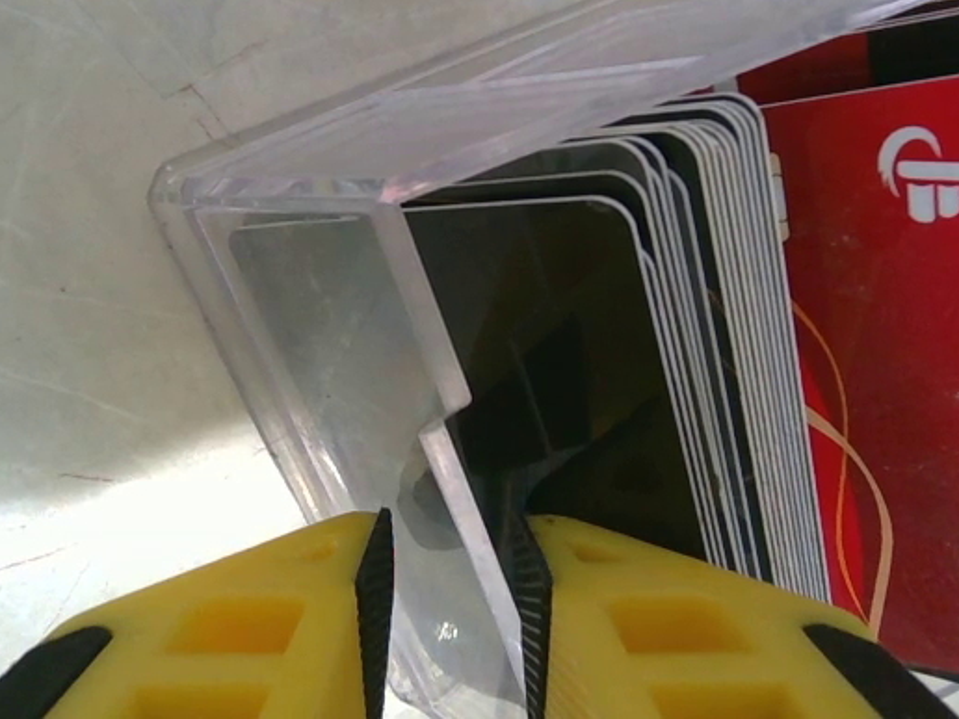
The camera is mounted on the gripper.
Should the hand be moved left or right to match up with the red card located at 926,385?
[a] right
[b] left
[a]

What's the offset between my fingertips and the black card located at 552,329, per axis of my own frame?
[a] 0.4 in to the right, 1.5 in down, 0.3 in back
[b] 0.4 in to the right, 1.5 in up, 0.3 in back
[b]

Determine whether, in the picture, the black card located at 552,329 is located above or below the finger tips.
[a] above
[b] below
[a]

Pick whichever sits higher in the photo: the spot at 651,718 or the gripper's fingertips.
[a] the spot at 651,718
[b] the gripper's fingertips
[b]

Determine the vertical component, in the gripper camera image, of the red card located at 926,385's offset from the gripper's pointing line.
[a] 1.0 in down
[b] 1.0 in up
[b]

